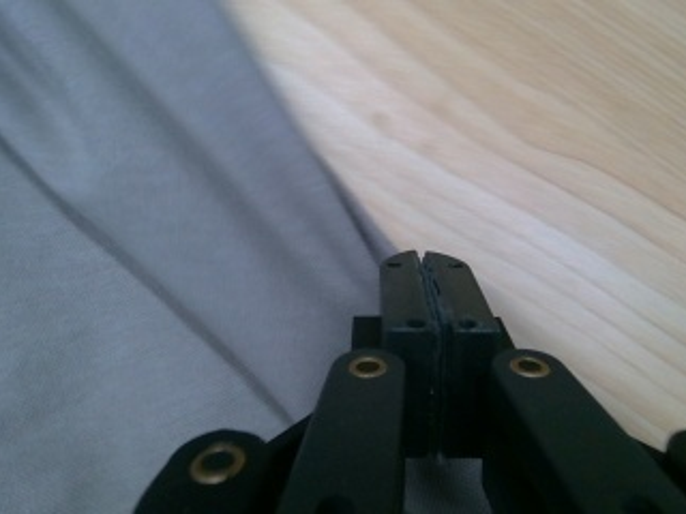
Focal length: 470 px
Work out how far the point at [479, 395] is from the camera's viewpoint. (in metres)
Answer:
0.08 metres
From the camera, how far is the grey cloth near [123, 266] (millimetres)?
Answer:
122 millimetres
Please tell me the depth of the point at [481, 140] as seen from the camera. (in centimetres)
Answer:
13 centimetres
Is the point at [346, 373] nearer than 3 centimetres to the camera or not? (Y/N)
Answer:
N
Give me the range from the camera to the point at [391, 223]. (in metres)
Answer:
0.12 metres
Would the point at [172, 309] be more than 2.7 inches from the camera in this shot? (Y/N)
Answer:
Y
